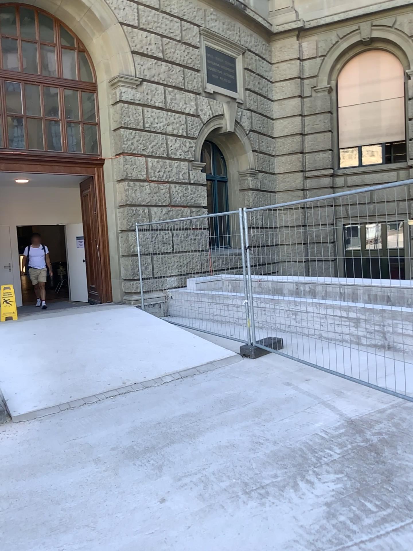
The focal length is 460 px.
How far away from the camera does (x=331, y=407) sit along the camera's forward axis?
13.9 ft

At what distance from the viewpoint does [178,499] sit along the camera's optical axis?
9.57 ft

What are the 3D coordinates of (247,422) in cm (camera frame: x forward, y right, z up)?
(403, 37, -134)

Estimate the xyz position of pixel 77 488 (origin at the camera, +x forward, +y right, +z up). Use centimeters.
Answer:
(315, -88, -151)

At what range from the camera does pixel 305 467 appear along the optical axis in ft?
10.4

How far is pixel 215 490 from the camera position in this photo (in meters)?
2.98

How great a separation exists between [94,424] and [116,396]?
2.29 feet

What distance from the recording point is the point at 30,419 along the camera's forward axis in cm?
443

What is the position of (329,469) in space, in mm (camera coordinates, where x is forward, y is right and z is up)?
(3125, 844, -1364)

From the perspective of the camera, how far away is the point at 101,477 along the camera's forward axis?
3.27 m

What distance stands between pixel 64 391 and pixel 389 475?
3.28 m

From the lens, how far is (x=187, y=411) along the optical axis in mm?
4367

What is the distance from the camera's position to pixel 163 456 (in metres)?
3.51

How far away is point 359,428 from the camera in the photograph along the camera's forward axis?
3.72m
